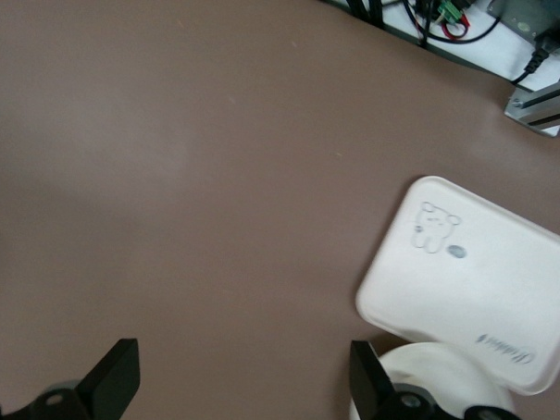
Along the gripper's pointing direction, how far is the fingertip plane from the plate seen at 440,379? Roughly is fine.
About 32 cm, forward only.

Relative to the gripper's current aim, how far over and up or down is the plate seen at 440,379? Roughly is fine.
Slide 25 cm to the right and 18 cm down.

